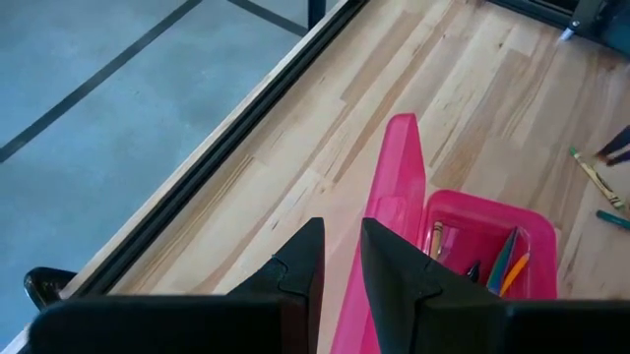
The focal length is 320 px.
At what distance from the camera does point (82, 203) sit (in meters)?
1.384

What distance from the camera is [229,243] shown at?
383 millimetres

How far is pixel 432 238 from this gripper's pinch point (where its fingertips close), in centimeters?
30.2

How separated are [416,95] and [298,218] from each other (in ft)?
0.854

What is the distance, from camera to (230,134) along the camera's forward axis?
435 millimetres

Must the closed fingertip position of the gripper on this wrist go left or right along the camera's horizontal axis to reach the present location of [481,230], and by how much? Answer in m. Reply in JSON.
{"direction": "right", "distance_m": 0.189}

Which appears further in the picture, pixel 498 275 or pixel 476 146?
pixel 476 146

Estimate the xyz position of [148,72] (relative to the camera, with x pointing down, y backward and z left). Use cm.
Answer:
(-59.1, -172.6, 92.3)

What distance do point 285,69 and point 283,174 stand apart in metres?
0.171

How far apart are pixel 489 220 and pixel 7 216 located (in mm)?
1825

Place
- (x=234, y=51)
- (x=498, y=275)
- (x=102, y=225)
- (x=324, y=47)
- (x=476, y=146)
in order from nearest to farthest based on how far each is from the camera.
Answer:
(x=498, y=275), (x=476, y=146), (x=324, y=47), (x=102, y=225), (x=234, y=51)

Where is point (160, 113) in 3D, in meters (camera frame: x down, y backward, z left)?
(-0.337, -1.598, 0.788)

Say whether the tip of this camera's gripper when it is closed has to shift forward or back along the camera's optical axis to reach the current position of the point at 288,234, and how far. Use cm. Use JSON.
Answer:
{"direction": "forward", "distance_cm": 27.8}

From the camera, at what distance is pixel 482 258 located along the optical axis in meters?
0.371

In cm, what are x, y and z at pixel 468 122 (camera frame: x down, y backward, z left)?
(-8.4, -45.8, -21.8)

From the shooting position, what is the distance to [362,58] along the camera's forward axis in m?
0.512

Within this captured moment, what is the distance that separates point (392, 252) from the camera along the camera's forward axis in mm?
79

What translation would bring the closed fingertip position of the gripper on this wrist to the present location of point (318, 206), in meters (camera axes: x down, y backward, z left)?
(0.015, -0.294, 0.009)

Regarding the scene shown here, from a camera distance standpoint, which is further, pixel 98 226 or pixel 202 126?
pixel 202 126

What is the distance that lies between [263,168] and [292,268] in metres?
0.365

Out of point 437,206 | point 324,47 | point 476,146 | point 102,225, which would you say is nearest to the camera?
point 437,206

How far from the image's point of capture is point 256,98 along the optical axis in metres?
0.459

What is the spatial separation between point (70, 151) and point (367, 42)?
62.82 inches

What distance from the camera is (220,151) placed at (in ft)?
1.382

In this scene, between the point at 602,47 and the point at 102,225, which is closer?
the point at 602,47

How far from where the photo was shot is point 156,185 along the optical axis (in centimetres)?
141.8

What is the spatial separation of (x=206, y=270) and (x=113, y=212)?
49.09 inches
